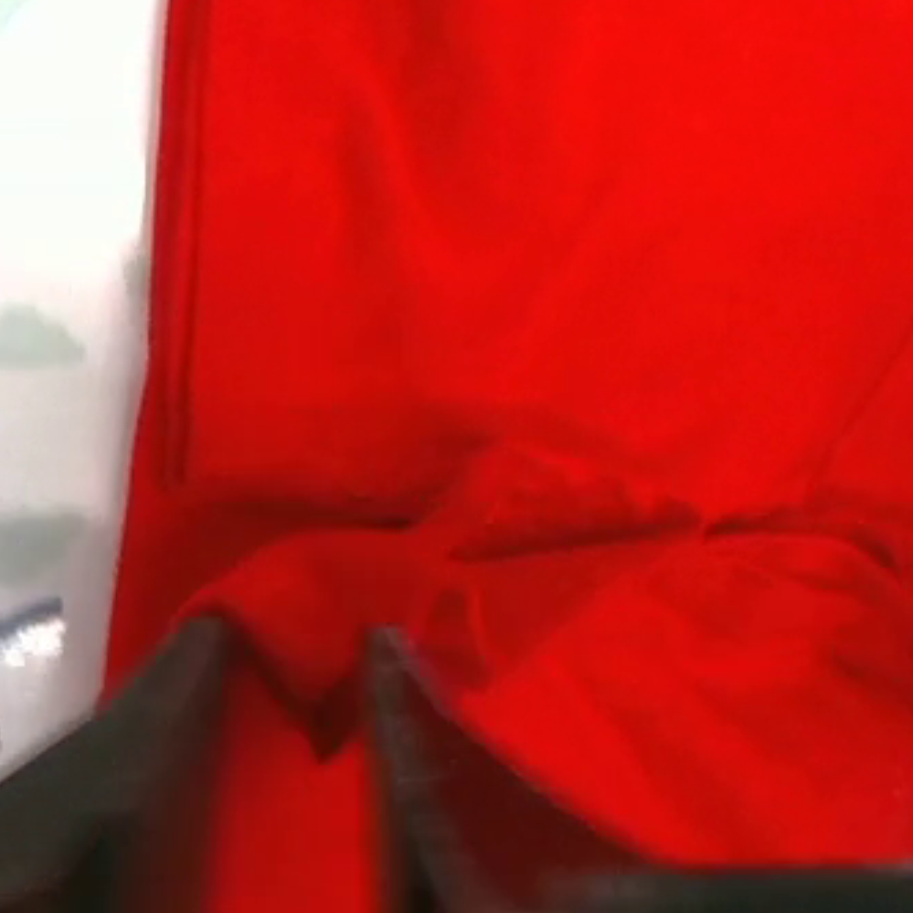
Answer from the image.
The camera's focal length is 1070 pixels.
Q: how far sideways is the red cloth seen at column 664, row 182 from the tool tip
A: Right by 72 millimeters.
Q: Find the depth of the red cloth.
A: 212 millimeters.
